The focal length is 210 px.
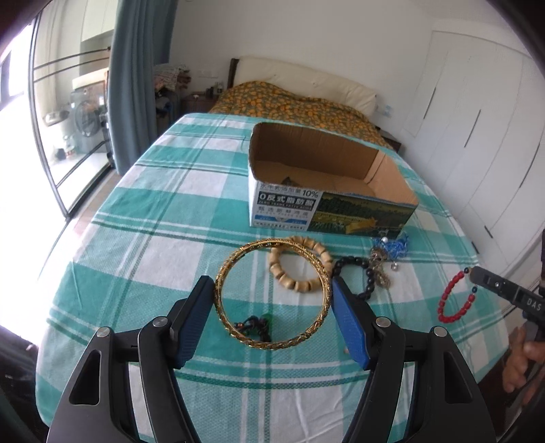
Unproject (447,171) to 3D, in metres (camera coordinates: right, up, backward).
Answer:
(1.875, 0.579, -1.591)

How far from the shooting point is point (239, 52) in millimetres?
1710

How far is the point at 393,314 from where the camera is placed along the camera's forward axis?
23.4 cm

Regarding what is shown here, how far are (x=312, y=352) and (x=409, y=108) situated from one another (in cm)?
315.2

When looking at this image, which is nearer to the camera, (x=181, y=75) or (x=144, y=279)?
(x=144, y=279)

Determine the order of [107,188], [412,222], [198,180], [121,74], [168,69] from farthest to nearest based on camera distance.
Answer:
1. [168,69]
2. [107,188]
3. [121,74]
4. [412,222]
5. [198,180]

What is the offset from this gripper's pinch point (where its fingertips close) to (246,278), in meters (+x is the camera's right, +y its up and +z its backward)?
(-0.029, -0.028, -0.113)

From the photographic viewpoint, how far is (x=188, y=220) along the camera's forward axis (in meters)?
0.291

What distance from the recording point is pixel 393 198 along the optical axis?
371 mm

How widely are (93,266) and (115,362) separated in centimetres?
23.4

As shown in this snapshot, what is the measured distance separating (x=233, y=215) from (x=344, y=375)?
26.2cm

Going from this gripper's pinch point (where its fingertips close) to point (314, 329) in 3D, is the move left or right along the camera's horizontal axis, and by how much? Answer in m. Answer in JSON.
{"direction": "right", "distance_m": 0.025}

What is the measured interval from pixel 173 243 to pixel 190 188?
0.124 meters

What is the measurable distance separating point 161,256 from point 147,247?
27mm

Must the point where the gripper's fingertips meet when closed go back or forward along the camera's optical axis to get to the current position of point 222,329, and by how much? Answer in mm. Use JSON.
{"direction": "forward", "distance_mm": 64}

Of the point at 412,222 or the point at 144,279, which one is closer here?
the point at 144,279

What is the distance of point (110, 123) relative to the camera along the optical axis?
112.9cm

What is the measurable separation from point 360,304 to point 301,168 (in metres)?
0.400

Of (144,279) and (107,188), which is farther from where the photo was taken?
(107,188)

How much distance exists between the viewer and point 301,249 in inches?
5.11

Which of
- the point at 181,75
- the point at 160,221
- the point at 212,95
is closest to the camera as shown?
the point at 160,221

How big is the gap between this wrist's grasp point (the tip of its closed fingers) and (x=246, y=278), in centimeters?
12.1

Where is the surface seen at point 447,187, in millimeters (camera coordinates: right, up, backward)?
(1858, 401, -1601)

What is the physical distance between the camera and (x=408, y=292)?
0.868 ft

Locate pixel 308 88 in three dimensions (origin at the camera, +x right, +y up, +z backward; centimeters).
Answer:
(40.9, 146.9, -189.1)

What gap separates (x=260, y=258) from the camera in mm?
269

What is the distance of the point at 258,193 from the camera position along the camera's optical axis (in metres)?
0.264
